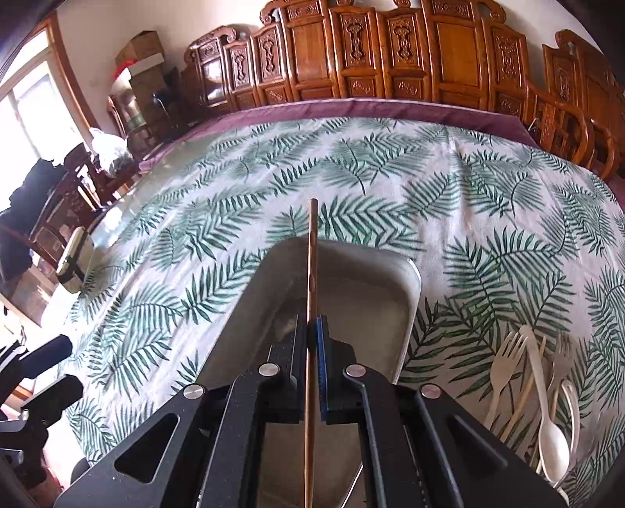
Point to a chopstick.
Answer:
(312,274)

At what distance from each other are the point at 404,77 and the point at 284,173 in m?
0.904

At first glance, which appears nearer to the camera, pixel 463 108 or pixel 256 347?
pixel 256 347

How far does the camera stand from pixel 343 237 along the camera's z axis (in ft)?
0.852

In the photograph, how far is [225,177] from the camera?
41.6 centimetres

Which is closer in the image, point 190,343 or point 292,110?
point 190,343

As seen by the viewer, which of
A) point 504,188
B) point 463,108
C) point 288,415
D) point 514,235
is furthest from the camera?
point 463,108

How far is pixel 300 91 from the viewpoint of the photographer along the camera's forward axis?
40.17 inches

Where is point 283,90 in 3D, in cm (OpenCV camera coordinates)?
(-14.9, -93.2, 104.9)

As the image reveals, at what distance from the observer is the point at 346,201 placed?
0.963ft

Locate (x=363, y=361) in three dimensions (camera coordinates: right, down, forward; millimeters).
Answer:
(41, 76, 175)

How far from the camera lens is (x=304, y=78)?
0.957 meters

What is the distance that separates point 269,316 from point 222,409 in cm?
13.9

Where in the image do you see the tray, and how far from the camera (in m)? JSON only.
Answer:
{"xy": [405, 312], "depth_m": 0.190}

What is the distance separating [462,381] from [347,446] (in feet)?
0.331

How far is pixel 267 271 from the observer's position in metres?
0.193

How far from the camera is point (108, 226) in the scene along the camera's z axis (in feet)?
1.563

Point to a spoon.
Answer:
[546, 422]

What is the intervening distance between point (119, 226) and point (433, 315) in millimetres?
643

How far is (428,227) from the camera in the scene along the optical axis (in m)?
0.242
